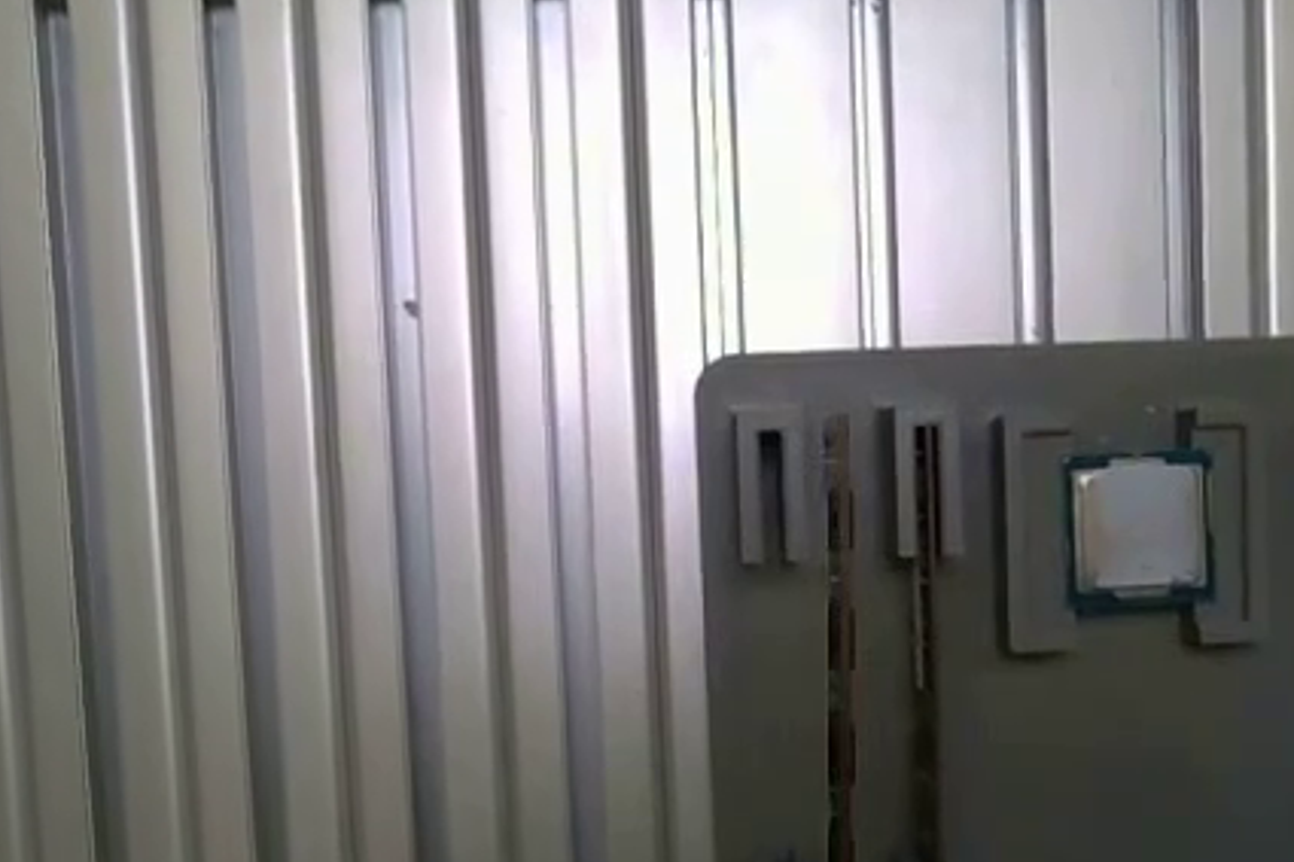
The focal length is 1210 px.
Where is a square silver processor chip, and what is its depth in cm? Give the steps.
Position in the image: (1134, 507)
Opposite edges: (1135, 458), (1141, 601)
Span in the image = sqrt((1141 - 1135)**2 + (601 - 458)**2) = 143 px
Actual span ~ 3.4 cm
Depth = focal length * actual span / span in the image = 1210 * 3.4 / 143 = 28.8 cm
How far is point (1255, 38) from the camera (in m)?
0.302
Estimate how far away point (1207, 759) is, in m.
0.303
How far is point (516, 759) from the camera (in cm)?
30.4
